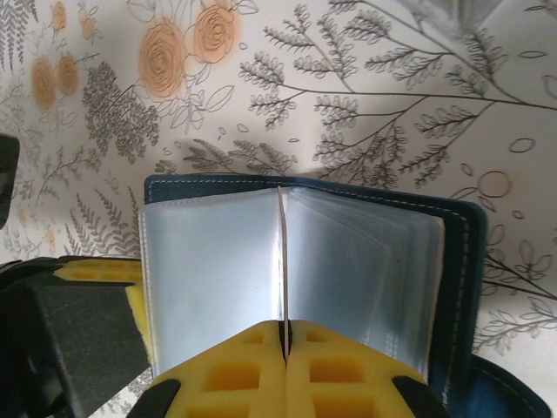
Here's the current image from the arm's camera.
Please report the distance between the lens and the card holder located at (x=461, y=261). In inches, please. Approximately 3.7 in.
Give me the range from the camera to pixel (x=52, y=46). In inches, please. Maybe 9.8 in.
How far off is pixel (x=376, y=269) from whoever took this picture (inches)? Roughly 4.4 in.
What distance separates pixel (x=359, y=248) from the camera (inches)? I'd say 4.6 in.
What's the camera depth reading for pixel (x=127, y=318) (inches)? The depth is 5.4 in.
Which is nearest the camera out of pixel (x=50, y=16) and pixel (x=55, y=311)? Should be pixel (x=55, y=311).
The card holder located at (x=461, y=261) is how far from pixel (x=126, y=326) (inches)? Looks like 4.9 in.
